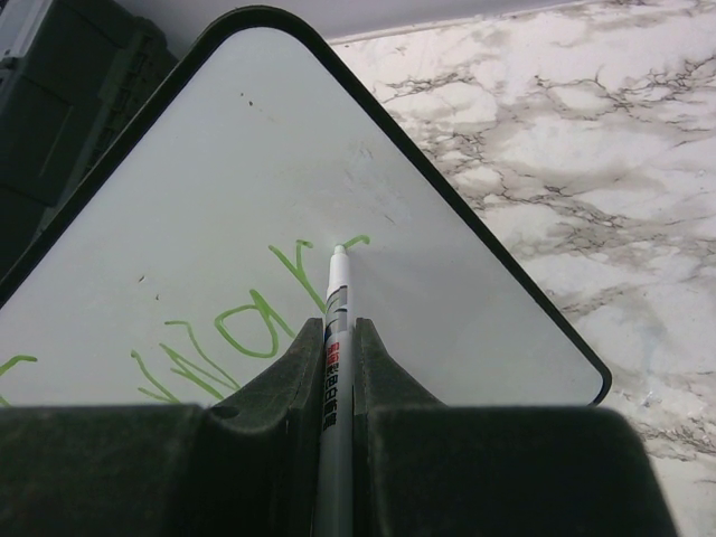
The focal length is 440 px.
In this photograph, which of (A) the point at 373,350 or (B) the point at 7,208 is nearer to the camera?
(A) the point at 373,350

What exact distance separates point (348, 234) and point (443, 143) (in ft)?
0.969

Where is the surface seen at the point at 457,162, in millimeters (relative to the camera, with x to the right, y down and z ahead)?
(94, -106, 432)

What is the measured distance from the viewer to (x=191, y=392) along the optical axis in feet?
0.711

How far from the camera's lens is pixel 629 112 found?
0.370 meters

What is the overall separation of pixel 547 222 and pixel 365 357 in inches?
12.51

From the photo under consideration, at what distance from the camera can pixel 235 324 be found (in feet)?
0.660

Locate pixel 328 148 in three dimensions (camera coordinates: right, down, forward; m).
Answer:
(-0.013, -0.047, 0.168)

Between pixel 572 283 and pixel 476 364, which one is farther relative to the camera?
pixel 572 283

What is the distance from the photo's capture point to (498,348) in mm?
238

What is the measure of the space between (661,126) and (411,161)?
11.73 inches

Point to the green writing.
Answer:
(241,330)

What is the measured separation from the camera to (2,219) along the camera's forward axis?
1.551 ft

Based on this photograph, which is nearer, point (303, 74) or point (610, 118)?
point (303, 74)

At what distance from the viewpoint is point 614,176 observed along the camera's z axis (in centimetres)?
36.0

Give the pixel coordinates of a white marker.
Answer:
(337, 293)

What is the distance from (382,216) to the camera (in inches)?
7.32

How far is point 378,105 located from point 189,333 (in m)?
0.129

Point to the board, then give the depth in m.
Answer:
(225, 145), 0.161 m

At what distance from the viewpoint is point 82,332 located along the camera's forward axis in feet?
0.621
